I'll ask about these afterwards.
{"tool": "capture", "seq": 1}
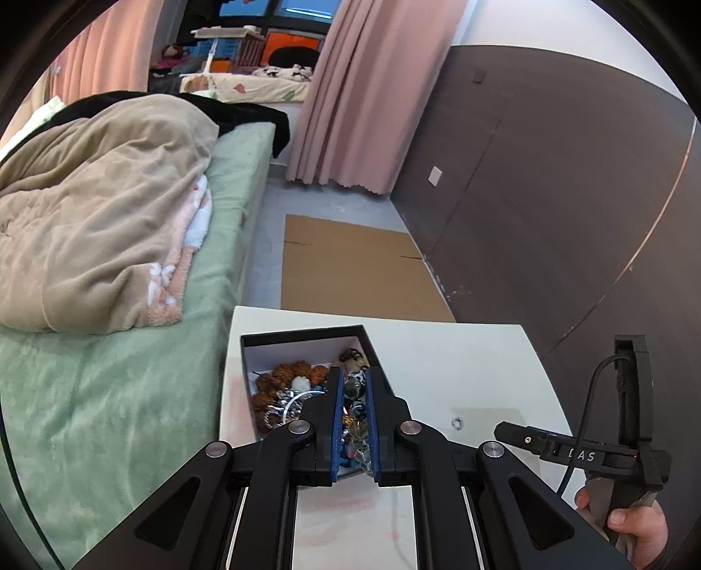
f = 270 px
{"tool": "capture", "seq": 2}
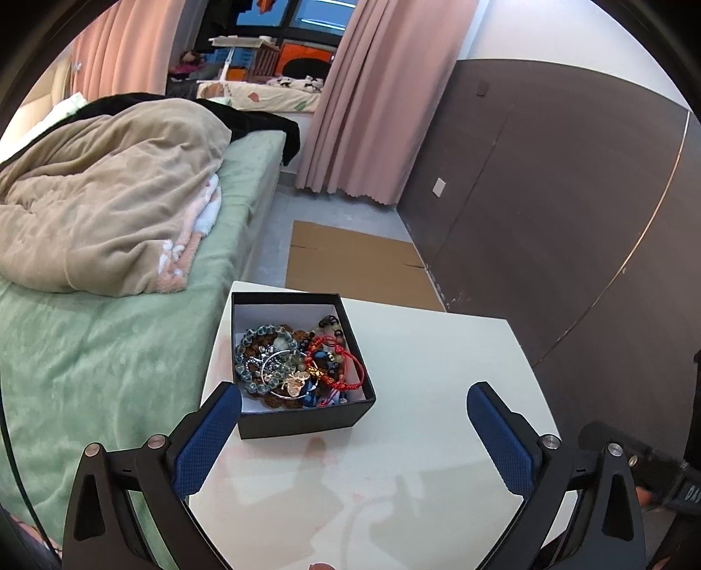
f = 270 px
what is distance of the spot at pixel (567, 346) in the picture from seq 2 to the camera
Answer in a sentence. The distance between the lens and the spot at pixel (567, 346) in the picture from seq 2 is 21.9 inches.
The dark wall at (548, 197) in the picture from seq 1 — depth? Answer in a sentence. In camera coordinates, the dark wall at (548, 197) in the picture from seq 1 has a depth of 24.7 inches.
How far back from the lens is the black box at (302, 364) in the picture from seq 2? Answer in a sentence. From the lens, the black box at (302, 364) in the picture from seq 2 is about 9.1 inches away.
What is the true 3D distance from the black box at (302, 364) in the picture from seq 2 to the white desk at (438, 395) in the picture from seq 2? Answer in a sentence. The 3D distance between the black box at (302, 364) in the picture from seq 2 and the white desk at (438, 395) in the picture from seq 2 comes to 6.2 inches.
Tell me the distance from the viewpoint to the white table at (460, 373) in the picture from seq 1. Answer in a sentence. Seen from the camera, the white table at (460, 373) in the picture from seq 1 lies at a depth of 11.9 inches.
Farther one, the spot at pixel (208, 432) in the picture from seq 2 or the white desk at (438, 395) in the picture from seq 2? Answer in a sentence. Of the spot at pixel (208, 432) in the picture from seq 2 and the white desk at (438, 395) in the picture from seq 2, the one sitting further away is the white desk at (438, 395) in the picture from seq 2.
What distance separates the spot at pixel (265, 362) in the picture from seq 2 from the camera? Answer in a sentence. The spot at pixel (265, 362) in the picture from seq 2 appears at a camera distance of 8.9 inches.
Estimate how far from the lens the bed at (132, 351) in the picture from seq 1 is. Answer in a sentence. Seen from the camera, the bed at (132, 351) in the picture from seq 1 lies at a depth of 7.8 inches.
